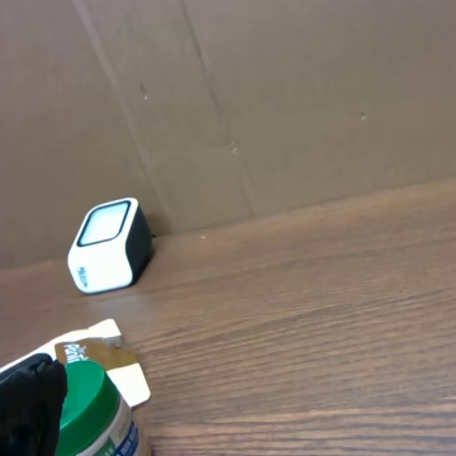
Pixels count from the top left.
If I'm the end effector, what's the offset to the green-lidded jar from my fingertips? Roughly is fine.
4 in to the left, 6 in down and 4 in forward in the gripper frame.

